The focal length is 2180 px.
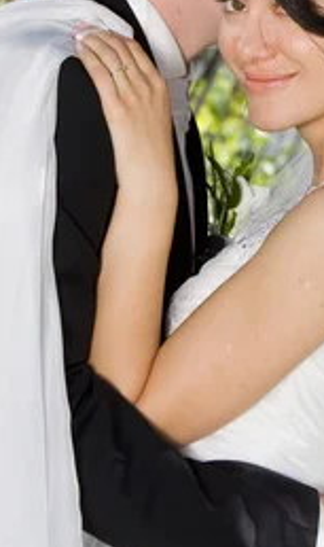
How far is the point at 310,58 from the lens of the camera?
3162 mm

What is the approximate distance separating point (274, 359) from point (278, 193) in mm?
804

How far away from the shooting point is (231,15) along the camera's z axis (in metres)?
3.20

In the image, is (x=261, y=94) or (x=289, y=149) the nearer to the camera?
(x=261, y=94)

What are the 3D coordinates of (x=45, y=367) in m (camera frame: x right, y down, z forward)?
(-0.16, 0.13, 2.94)

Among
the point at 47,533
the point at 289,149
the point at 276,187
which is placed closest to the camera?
the point at 47,533

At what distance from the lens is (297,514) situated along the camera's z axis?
3.09m

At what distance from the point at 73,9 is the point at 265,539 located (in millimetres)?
828

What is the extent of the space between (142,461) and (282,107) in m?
0.58

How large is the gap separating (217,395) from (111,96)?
17.4 inches

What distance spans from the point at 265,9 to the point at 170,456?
669mm

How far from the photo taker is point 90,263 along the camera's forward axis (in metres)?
3.01

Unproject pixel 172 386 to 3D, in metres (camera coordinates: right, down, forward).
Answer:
(0.01, 0.16, 3.04)

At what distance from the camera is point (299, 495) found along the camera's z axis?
3107mm

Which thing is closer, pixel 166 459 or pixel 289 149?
pixel 166 459

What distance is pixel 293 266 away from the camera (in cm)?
300

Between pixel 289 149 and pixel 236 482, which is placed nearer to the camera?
pixel 236 482

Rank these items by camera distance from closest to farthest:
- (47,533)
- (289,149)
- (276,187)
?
(47,533) < (276,187) < (289,149)

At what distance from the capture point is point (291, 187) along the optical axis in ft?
12.4

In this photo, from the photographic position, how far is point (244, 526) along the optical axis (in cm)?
304

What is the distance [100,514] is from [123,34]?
72cm

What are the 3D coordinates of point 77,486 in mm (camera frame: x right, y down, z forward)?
(-116, 291, 2983)

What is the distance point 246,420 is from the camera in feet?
10.3
